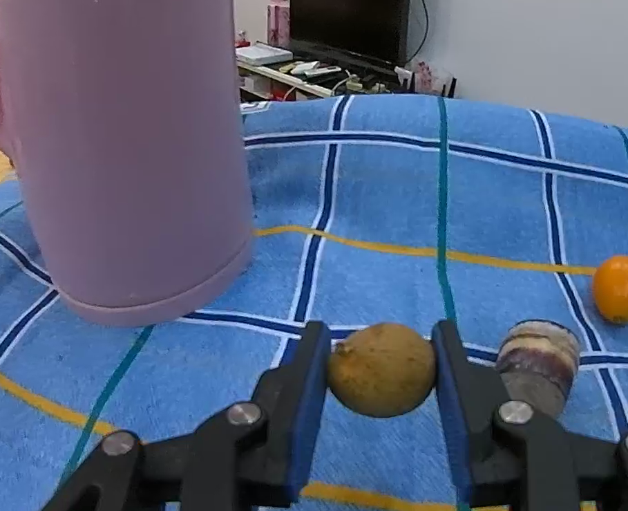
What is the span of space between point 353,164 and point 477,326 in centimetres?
14.0

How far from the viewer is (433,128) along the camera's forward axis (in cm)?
28.3

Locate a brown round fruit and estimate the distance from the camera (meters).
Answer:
(382, 368), 0.102 meters

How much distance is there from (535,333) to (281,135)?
226 mm

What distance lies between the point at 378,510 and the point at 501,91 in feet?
5.155

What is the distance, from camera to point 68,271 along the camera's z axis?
0.196 metres

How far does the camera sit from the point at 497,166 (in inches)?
10.53

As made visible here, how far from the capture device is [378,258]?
246mm

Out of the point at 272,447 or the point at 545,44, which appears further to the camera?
the point at 545,44

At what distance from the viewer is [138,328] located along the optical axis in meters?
0.209

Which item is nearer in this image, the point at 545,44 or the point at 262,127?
the point at 262,127

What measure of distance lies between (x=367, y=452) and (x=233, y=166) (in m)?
0.153

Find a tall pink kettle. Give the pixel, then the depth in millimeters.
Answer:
(115,86), 148 millimeters

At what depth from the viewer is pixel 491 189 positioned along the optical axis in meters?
0.262

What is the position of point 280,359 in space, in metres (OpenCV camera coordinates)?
(-0.016, 0.047, 0.189)

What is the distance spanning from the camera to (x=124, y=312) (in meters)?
0.206

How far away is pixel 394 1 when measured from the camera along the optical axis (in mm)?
1416

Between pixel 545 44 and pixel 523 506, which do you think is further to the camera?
pixel 545 44

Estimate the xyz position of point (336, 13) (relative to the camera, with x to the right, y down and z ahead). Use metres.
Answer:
(0.070, -1.079, 1.675)

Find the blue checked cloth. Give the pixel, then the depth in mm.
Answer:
(392, 204), 269 mm
